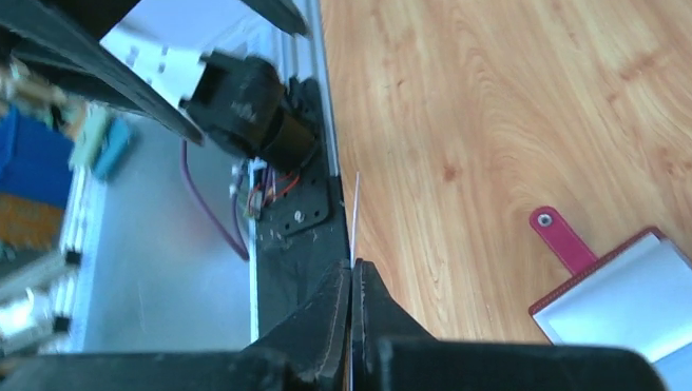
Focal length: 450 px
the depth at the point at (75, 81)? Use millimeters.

187 millimeters.

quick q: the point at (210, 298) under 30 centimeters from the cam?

No.

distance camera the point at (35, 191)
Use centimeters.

252.1 centimeters.

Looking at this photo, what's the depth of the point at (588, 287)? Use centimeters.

30.0 centimeters.

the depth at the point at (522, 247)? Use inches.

13.9 inches.

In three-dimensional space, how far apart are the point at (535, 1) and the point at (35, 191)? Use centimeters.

283.5 centimeters.

